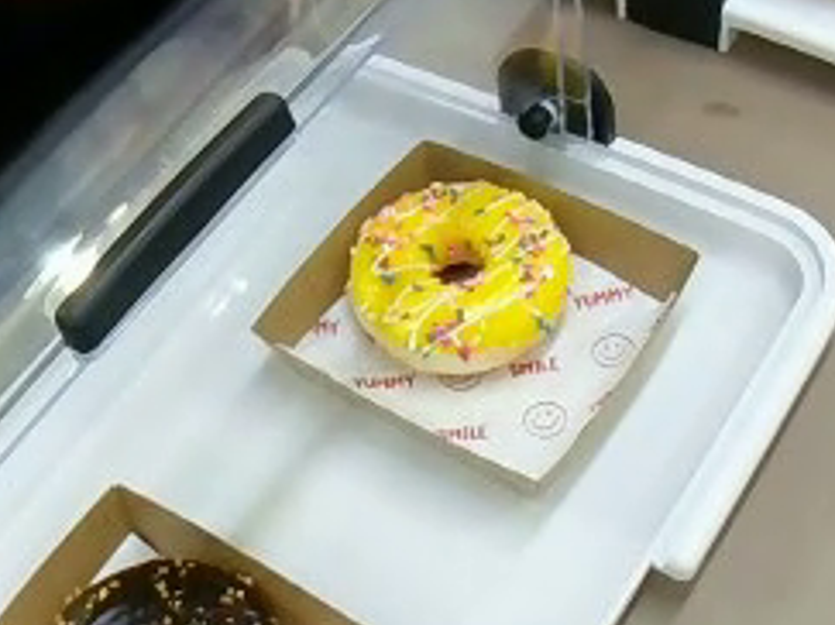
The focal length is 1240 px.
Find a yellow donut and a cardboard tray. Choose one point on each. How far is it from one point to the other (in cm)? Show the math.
Yellow donut: pixel (458, 273), depth ≈ 53.2 cm
Cardboard tray: pixel (633, 248), depth ≈ 51.8 cm
Offset in the image plane ≈ 7.5 cm
Depth offset = 53.2 − 51.8 = 1.4 cm
Distance = √(offset in the image plane² + depth offset²) = √(7.5² + 1.4²) = 7.6 cm
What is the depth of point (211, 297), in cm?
56.0
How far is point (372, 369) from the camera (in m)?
0.526
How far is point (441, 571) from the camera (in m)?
0.473
